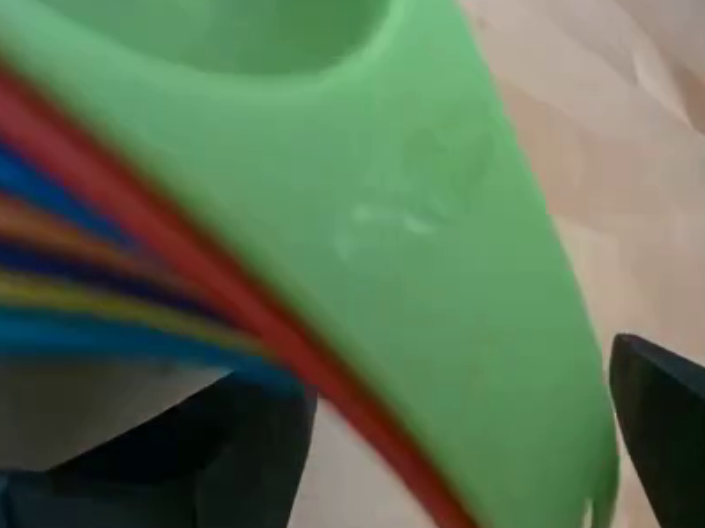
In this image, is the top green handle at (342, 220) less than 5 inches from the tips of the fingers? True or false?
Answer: True.
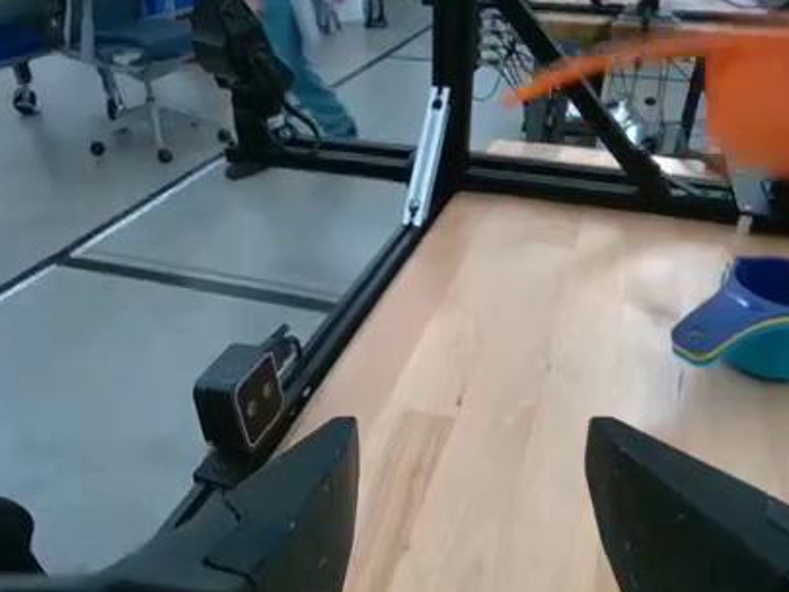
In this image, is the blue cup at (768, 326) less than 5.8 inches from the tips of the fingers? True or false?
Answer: False.
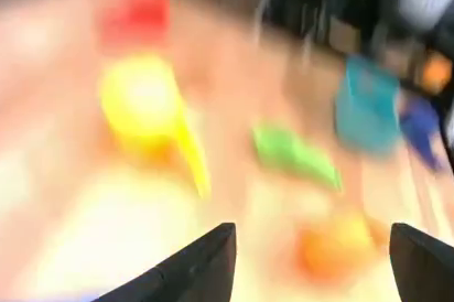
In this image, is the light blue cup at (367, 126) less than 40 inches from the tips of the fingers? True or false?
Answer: True.
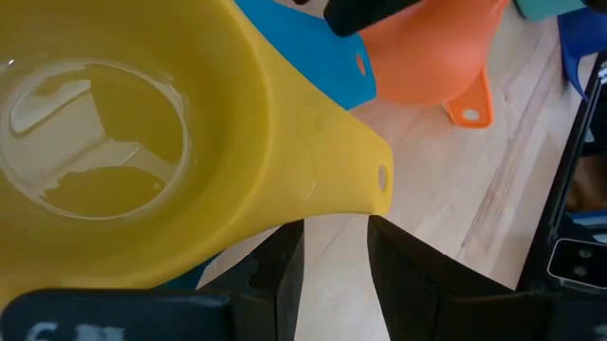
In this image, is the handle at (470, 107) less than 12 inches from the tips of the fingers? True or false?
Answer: True.
